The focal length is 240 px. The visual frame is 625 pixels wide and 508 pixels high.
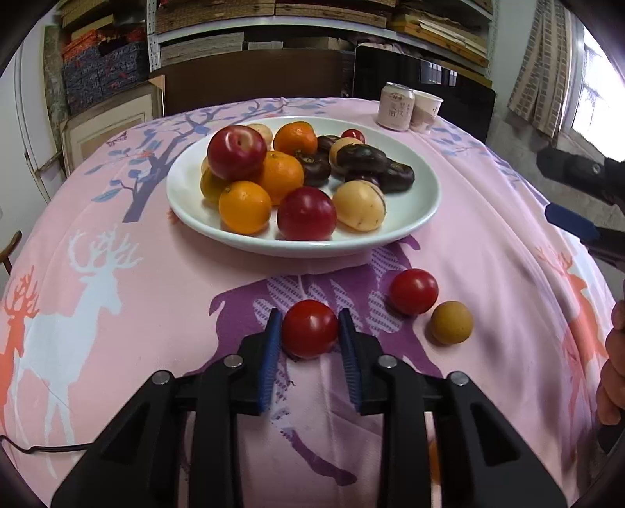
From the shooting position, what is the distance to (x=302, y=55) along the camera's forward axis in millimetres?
790

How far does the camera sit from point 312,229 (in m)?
0.144

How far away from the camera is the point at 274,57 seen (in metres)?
0.773

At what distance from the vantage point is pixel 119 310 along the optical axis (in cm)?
12.7

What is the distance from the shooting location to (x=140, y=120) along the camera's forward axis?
29.30 inches

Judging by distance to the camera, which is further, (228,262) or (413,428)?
(228,262)

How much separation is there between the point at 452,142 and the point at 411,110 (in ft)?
0.350

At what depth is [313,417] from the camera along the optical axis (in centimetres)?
10.2

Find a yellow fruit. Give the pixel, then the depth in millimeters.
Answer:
(452,322), 118 millimeters

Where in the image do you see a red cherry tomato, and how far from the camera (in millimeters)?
(310, 328), 112 millimeters

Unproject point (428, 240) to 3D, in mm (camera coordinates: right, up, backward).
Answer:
(104, 15, -190)

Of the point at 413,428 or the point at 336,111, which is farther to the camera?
the point at 336,111

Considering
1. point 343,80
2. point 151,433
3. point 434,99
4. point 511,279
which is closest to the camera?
point 151,433

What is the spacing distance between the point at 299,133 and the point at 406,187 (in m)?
0.119

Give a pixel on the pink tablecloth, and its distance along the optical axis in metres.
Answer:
(156, 281), 0.147 metres

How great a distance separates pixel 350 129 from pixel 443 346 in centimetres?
25.3

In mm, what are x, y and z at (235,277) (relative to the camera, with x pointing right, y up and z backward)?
(-50, -13, -156)

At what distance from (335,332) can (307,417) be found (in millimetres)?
48

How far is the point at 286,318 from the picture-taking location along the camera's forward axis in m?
0.118

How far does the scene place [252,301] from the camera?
0.478ft
